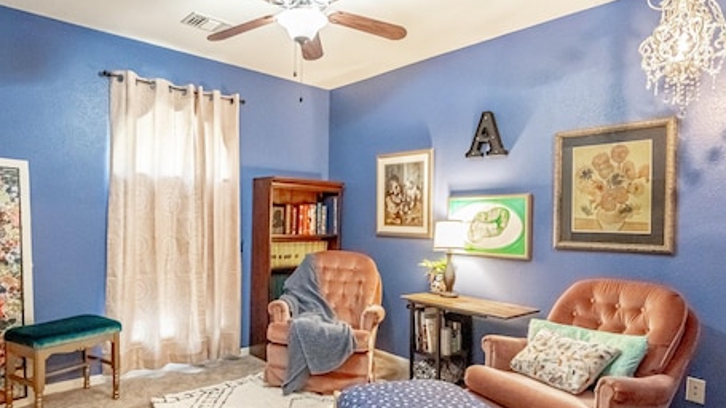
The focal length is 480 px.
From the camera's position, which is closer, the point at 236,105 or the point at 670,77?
the point at 670,77

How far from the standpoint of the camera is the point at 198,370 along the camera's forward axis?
3.62 meters

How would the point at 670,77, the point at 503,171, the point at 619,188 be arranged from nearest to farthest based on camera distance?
the point at 670,77, the point at 619,188, the point at 503,171

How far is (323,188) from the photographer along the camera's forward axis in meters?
4.47

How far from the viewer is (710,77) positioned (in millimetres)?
2597

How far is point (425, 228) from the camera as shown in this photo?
12.9ft

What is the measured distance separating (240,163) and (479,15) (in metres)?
2.24

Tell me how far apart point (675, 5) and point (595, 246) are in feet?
4.41

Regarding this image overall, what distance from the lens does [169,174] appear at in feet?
11.9

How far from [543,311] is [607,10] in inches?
74.4

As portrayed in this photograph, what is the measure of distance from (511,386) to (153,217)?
271 cm

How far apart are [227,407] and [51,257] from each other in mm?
1572

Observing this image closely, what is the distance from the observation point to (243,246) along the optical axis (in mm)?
4161

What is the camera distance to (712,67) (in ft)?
8.47

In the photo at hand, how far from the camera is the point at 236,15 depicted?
3.14 meters

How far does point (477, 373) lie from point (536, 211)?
1.33m

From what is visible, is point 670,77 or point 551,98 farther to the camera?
point 551,98

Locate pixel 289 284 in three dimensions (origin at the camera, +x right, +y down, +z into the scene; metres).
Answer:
(-0.60, 0.65, 3.79)

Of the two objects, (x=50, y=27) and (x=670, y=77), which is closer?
(x=670, y=77)

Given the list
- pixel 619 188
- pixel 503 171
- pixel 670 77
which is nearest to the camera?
pixel 670 77

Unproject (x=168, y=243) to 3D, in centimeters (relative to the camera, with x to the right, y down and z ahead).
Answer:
(-151, 30, 358)

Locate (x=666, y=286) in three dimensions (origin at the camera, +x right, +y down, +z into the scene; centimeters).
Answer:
(162, 45, 267)

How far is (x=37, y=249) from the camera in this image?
9.98 ft
